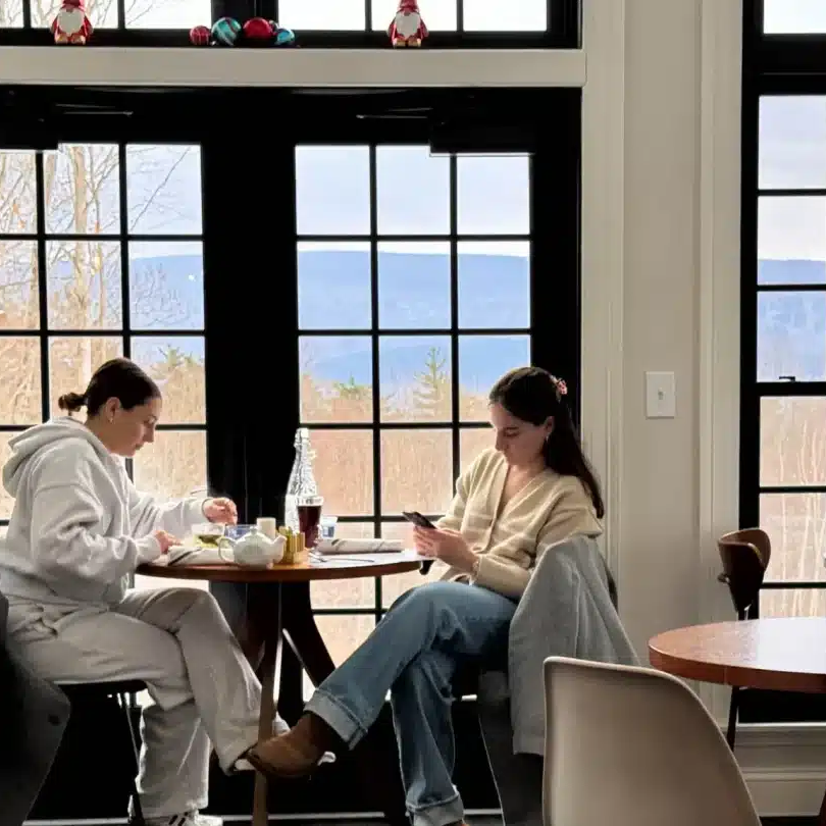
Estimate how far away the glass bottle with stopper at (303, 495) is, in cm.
400.0
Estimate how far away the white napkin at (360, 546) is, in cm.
390.0
